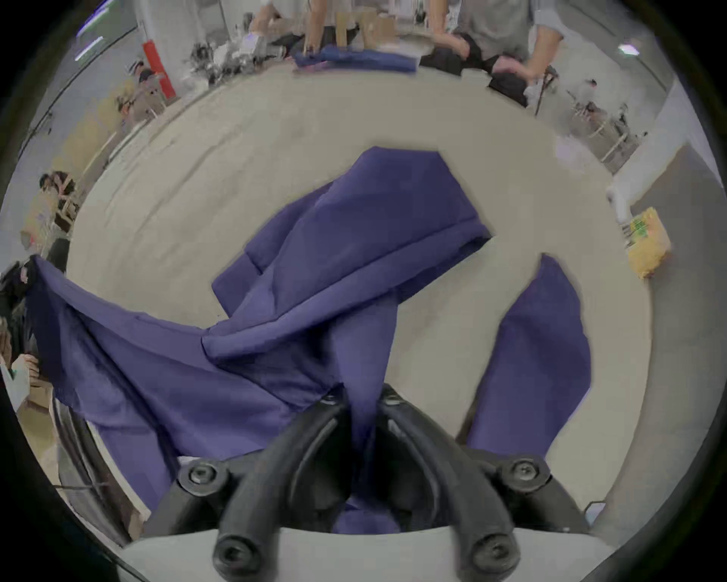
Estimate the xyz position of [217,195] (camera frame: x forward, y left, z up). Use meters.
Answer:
(0.206, 0.178, 0.117)

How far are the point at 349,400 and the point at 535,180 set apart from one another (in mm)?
358

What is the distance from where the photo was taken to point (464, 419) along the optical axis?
0.136 metres

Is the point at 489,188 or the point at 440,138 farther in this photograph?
the point at 440,138

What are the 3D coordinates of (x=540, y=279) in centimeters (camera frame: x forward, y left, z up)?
(16.7, -17.6, 1.3)

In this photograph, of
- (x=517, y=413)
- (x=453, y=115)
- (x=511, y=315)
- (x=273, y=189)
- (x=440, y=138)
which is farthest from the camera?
(x=453, y=115)

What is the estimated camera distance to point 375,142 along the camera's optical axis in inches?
8.92

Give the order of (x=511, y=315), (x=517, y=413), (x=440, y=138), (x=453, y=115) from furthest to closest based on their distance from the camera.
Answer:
(x=453, y=115) > (x=440, y=138) > (x=511, y=315) > (x=517, y=413)

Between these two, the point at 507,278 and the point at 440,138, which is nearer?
the point at 507,278

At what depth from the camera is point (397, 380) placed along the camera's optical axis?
14.7cm

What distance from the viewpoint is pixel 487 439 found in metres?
0.120

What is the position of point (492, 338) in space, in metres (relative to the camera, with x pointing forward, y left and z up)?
(0.155, -0.106, -0.039)

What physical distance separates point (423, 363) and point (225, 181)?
0.980ft

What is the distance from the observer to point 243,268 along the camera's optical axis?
0.546ft

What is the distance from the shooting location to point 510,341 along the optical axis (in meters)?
0.151

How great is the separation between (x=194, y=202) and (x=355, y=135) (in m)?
0.228

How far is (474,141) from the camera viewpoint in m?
0.239

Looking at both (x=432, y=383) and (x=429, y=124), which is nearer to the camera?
(x=432, y=383)

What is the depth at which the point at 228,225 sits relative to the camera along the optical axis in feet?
0.626

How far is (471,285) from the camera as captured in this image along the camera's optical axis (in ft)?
0.555

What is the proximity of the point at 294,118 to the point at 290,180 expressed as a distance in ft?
0.530

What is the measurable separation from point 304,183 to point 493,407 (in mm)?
272
